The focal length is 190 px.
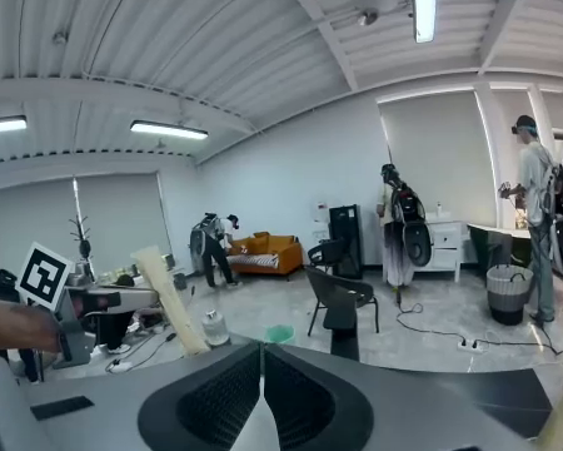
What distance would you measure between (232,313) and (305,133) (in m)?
2.93

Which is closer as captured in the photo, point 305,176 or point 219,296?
point 219,296

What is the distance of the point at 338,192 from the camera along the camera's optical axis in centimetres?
290.0

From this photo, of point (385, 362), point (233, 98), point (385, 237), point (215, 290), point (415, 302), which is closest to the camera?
point (385, 362)

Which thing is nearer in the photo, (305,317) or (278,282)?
(305,317)

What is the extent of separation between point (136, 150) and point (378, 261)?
4802 mm

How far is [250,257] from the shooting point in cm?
321.2

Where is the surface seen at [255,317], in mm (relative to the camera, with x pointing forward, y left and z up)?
(1927, 277, -1019)

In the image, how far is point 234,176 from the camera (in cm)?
377.8

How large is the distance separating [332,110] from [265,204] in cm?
194.7

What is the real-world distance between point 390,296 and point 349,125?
2433 mm

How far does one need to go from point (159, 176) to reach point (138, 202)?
2.356 feet

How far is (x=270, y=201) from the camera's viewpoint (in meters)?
3.47

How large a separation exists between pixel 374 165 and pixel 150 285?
3.00 metres

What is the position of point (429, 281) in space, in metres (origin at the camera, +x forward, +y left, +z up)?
(1.991, -1.869, -0.643)

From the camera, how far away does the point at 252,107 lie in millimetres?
2802

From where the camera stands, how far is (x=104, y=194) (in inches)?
105.84

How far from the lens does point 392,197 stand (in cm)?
190.7

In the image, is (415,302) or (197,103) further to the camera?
(197,103)

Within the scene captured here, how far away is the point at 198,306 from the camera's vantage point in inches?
92.78

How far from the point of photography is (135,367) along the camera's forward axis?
112.8 cm

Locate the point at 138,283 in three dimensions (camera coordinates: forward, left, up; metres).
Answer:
(2.720, 2.545, -0.986)

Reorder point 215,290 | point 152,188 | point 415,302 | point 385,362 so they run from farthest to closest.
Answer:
point 152,188
point 215,290
point 415,302
point 385,362
